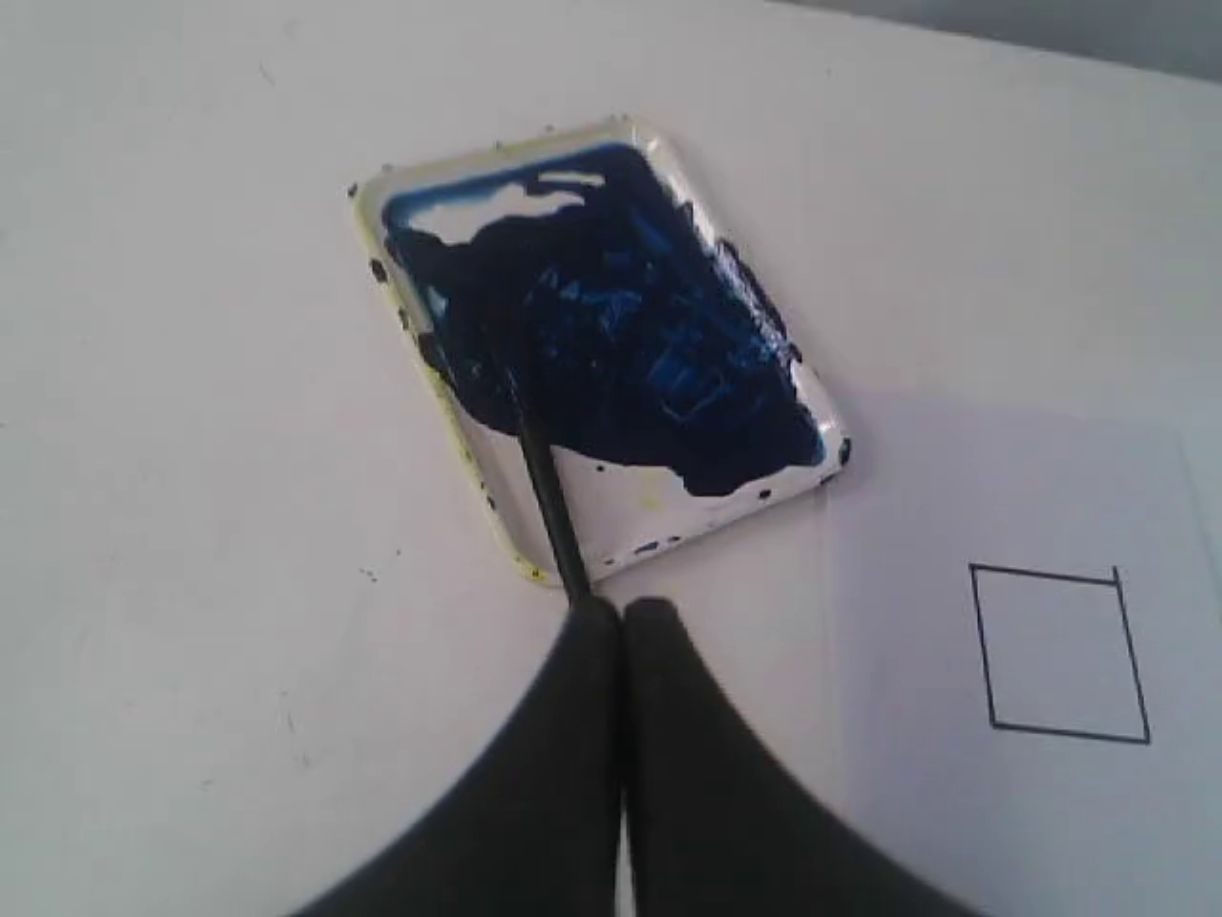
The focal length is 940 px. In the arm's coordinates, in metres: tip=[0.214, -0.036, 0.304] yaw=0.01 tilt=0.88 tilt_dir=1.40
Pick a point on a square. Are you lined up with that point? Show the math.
Square: pixel (1058, 658)
Where the gripper would land if lowered straight down: (457, 846)
Gap right in the picture ≈ 0.282 m
Gap up in the picture ≈ 0.086 m
Picture right, in the arm's axes = (cos(yaw), sin(yaw)) = (cos(0.01), sin(0.01)) = (1.000, 0.010)
Picture up, in the arm's axes = (-sin(yaw), cos(yaw)) = (-0.010, 1.000)
Move = gap right × picture right + gap up × picture up = 0.282 × (1.000, 0.010) + 0.086 × (-0.010, 1.000) = (0.281, 0.089) m
Goal = tip + move = (0.214, -0.036) + (0.281, 0.089) = (0.495, 0.053) m
Length of the move = √(0.281² + 0.089²) = 0.295 m
Lined up (within 0.02 m)? 0.295 ≥ 0.02, so no
